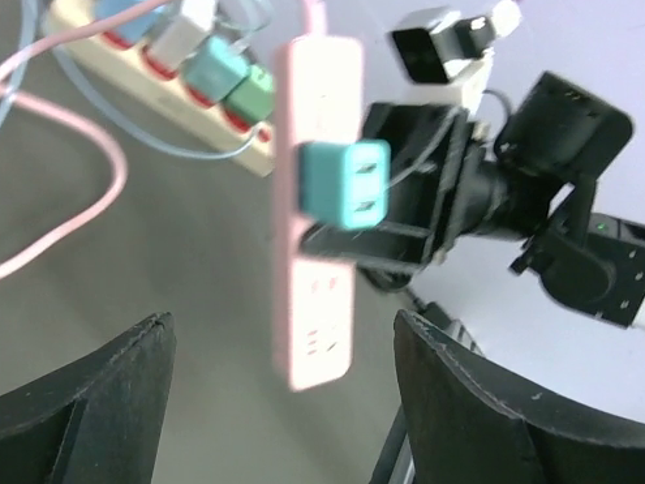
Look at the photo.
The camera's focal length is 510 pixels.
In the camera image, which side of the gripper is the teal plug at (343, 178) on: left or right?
right
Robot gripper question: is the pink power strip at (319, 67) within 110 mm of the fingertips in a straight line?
no
